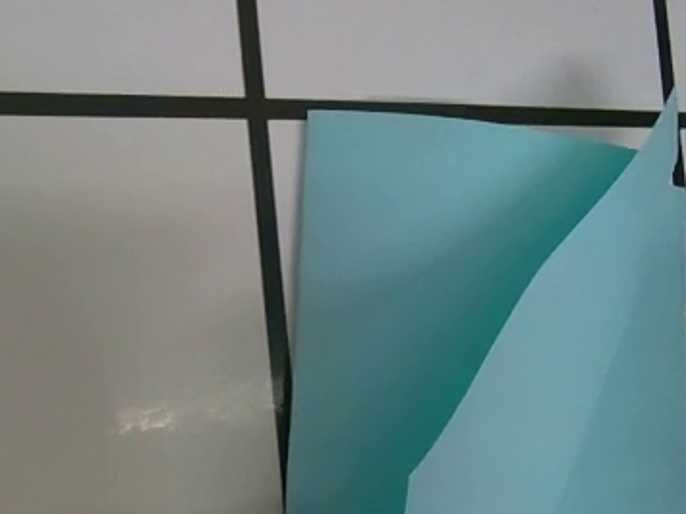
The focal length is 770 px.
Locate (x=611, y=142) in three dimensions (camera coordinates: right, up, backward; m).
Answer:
(0.059, 0.025, -0.174)

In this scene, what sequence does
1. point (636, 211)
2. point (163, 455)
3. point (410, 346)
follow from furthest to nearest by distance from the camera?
point (636, 211) → point (410, 346) → point (163, 455)

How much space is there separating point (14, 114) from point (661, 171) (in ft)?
0.437

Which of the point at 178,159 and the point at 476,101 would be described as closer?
the point at 178,159

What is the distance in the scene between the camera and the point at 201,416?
13.0cm

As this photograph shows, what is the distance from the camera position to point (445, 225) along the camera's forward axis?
0.506ft

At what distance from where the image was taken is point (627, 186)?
0.168m

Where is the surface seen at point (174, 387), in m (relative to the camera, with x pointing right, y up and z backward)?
(-0.029, -0.022, -0.129)

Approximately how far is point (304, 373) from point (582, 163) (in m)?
0.078

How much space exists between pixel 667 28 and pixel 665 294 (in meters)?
0.062

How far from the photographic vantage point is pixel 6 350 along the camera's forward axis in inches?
4.70

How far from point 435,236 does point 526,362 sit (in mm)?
32

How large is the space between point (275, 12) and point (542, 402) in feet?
0.305

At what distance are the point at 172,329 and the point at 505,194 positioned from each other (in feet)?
0.243

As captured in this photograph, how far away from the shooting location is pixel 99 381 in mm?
124

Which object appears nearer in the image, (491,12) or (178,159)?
(178,159)

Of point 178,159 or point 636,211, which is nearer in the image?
point 178,159

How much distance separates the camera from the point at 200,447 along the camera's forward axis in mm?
129

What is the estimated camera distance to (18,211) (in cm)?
12.4

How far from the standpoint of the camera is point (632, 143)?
177mm

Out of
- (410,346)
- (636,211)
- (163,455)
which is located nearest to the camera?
(163,455)

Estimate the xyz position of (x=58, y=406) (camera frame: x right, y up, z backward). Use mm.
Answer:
(-46, -24, -121)

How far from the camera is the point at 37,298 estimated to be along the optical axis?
0.122 m
